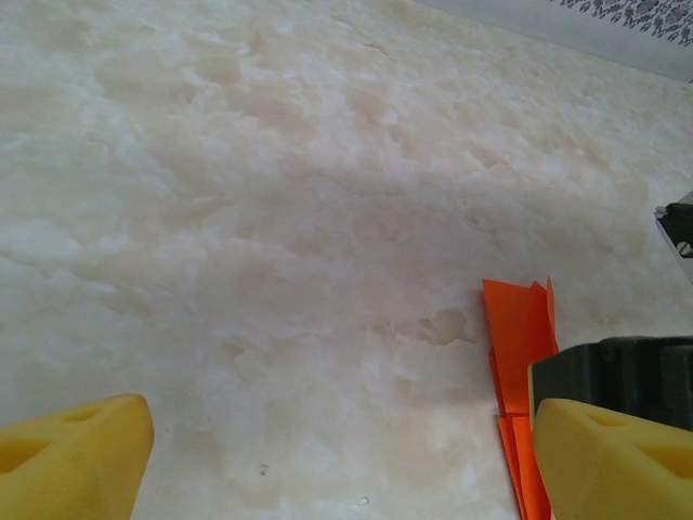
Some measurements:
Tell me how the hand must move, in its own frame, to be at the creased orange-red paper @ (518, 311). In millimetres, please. right 131 millimetres, down 99 millimetres, forward 201 millimetres
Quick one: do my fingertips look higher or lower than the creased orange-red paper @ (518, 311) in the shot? lower
